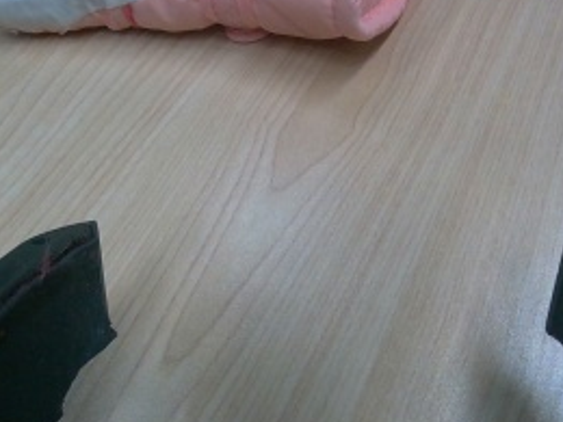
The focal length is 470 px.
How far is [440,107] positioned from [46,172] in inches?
5.41

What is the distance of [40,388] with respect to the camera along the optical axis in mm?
71

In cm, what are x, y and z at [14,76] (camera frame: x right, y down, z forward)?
(-11.5, -5.8, 20.4)

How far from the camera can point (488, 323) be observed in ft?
0.370

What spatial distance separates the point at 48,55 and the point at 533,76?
0.195 meters

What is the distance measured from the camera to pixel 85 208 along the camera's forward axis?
154 millimetres

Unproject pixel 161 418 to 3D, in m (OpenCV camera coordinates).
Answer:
(-0.029, 0.050, 0.111)

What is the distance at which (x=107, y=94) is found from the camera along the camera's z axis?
0.187 m

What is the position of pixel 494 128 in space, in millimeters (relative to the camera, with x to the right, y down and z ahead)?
(67, -26, 147)

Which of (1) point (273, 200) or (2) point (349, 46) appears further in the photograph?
(2) point (349, 46)

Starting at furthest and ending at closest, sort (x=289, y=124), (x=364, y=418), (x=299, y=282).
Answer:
(x=289, y=124), (x=299, y=282), (x=364, y=418)

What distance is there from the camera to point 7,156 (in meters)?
0.175

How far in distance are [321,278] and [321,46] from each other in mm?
99

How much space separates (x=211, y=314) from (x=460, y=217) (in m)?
0.074

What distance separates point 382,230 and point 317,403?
0.165 feet

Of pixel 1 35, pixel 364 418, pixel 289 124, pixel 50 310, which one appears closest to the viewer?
pixel 50 310

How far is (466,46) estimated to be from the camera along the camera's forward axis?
170 millimetres

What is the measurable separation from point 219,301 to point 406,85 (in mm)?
97

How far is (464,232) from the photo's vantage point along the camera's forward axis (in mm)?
128

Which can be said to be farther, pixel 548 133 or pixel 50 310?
pixel 548 133

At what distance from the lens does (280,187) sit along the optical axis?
146 mm

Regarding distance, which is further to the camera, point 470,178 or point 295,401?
point 470,178

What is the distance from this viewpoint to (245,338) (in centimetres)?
12.0
